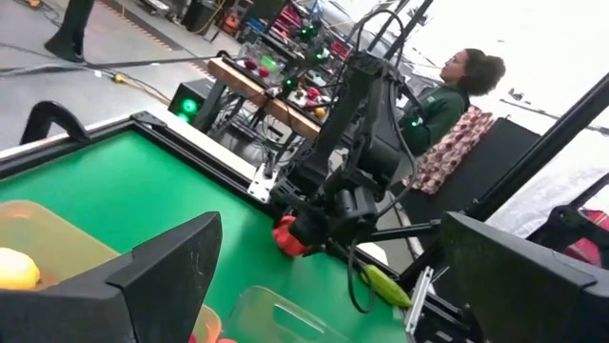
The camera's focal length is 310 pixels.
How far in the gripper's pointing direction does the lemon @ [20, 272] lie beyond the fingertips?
5.1 inches from the fingertips.

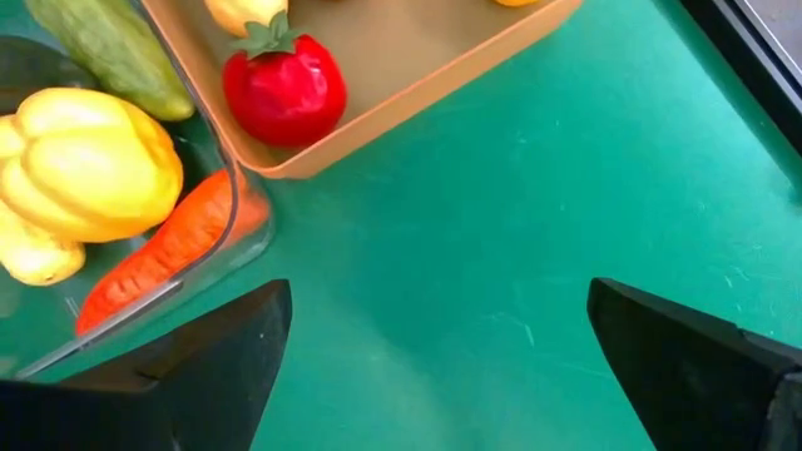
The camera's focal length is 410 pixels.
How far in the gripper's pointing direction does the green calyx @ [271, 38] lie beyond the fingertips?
6.2 inches from the fingertips.

